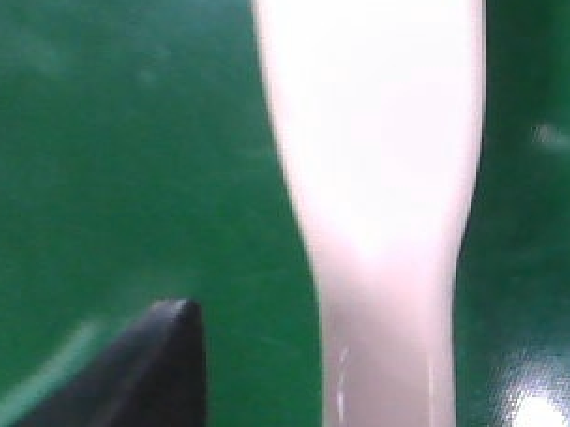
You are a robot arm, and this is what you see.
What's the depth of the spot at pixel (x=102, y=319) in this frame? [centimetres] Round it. around 25cm
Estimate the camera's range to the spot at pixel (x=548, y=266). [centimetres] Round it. around 22cm
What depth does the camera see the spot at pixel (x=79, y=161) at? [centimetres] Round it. around 24cm
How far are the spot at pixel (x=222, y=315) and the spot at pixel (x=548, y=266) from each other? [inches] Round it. around 3in
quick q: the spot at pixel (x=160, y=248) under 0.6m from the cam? yes
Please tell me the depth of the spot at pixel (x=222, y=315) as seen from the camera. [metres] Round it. around 0.24m
